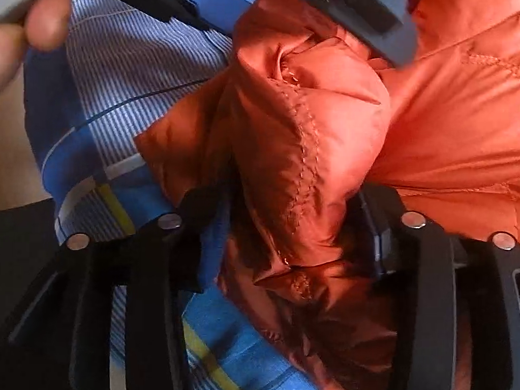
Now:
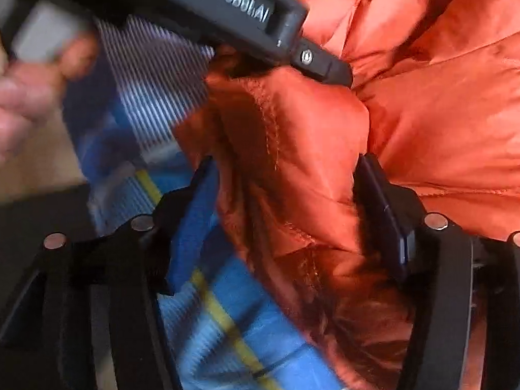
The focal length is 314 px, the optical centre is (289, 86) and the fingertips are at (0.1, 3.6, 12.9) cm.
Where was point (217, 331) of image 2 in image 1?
[192, 358]
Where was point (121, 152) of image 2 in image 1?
[83, 165]
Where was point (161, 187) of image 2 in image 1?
[124, 203]
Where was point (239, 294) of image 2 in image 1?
[212, 318]
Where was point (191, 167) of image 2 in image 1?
[155, 180]
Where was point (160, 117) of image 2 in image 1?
[121, 126]
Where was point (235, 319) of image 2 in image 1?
[210, 344]
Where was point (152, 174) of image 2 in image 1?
[115, 189]
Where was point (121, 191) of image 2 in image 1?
[83, 207]
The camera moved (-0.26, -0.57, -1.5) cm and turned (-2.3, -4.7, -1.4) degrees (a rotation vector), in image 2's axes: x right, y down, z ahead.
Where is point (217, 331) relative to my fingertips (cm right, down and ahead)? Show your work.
Same point in image 1: (192, 358)
Lens distortion: too large to triangulate
Depth by eye ≈ 11.8 cm
Right of the camera ≈ -3.6 cm
Down from the camera ≈ 12.2 cm
From the fingertips = (right, down, depth) − fingertips = (-3.6, 12.2, 11.8) − (0.1, 3.6, 12.9) = (-3.7, 8.6, -1.1) cm
Between the fingers? no
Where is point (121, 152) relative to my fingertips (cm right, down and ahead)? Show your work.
Same point in image 1: (83, 165)
Lens distortion: too large to triangulate
Depth by eye ≈ 16.4 cm
Right of the camera ≈ -10.0 cm
Down from the camera ≈ 3.9 cm
From the fingertips = (right, down, depth) − fingertips = (-10.0, 3.9, 16.4) − (0.1, 3.6, 12.9) = (-10.1, 0.3, 3.5) cm
Between the fingers? no
